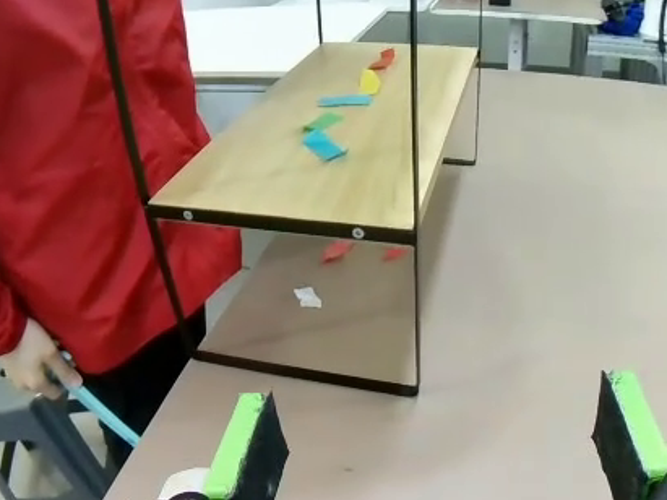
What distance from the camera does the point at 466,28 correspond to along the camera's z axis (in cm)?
269.7

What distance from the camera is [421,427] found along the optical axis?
17.16 inches

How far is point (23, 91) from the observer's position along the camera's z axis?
508 mm

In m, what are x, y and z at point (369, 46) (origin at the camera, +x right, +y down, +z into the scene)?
(0.041, -0.250, 0.694)

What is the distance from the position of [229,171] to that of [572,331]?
328mm

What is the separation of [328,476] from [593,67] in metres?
1.86

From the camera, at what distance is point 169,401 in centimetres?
47.9

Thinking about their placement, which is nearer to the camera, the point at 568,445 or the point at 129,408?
the point at 568,445

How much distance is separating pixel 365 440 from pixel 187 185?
0.769ft

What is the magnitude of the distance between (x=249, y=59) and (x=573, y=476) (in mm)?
1092

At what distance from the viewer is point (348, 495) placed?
1.288 ft

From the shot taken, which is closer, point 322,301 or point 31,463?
point 322,301

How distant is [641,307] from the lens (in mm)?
509

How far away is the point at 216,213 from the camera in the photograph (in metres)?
0.41

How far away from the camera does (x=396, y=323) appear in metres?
0.53

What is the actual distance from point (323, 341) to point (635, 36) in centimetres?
182.7

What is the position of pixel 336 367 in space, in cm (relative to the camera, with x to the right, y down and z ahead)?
(0.2, 10.0, 49.7)

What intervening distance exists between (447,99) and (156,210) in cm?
28.7

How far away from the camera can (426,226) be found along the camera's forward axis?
65.9 cm

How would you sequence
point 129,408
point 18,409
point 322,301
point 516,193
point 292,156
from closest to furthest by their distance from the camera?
1. point 292,156
2. point 322,301
3. point 516,193
4. point 129,408
5. point 18,409

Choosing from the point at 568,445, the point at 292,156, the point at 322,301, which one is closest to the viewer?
the point at 568,445

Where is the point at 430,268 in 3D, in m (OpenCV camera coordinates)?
(0.099, 0.019, 0.595)
